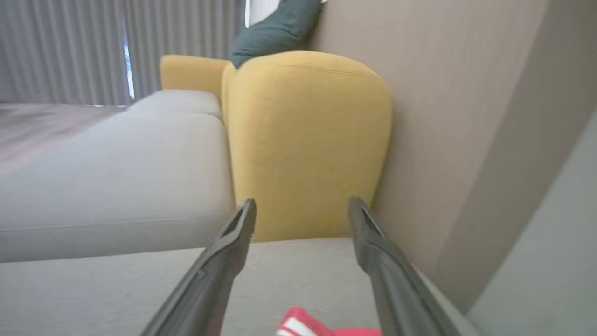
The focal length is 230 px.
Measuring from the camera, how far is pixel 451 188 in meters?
0.369

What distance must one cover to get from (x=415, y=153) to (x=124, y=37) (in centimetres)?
367.7

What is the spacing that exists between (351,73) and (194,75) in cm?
242.5

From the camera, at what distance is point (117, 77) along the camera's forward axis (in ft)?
9.294

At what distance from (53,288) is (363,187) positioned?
1.668 feet

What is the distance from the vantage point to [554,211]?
253 mm

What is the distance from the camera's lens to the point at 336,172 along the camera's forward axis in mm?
459

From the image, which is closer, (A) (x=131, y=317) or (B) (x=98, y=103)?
(A) (x=131, y=317)

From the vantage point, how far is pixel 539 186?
0.873ft

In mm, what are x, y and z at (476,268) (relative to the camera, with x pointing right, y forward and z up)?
(267, 339, -122)

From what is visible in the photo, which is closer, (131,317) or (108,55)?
(131,317)

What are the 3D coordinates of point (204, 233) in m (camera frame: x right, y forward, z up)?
(-0.209, 0.505, -0.102)

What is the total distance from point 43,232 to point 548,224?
0.785 m

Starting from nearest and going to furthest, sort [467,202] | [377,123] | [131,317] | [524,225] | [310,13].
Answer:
1. [131,317]
2. [524,225]
3. [467,202]
4. [377,123]
5. [310,13]

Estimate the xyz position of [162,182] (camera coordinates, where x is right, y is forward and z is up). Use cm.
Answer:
(-33.3, 55.5, 1.0)

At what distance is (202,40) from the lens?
2937 mm

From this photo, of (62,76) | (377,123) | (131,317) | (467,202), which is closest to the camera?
(131,317)

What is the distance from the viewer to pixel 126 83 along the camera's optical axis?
2.887 metres

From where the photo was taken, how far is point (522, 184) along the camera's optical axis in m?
0.283

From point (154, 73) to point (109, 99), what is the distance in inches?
25.99

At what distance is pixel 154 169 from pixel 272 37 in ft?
2.131

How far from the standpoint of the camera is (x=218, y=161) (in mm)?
754

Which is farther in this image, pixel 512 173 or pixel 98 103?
pixel 98 103
